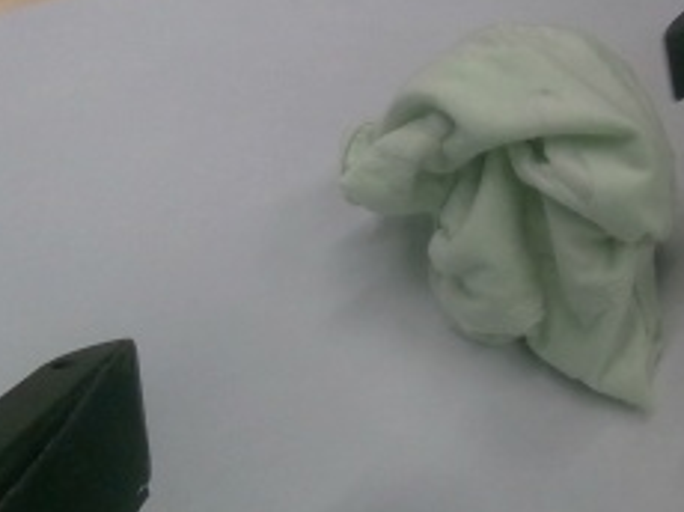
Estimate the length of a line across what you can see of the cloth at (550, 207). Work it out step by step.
Actual size ≈ 9.1 cm
Edge pixels: (432, 66), (659, 338)
Apparent size = sqrt((659 - 432)^2 + (338 - 66)^2) = 354 px
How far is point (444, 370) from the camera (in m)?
0.172
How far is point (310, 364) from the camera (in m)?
0.173
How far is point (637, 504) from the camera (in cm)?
14.7
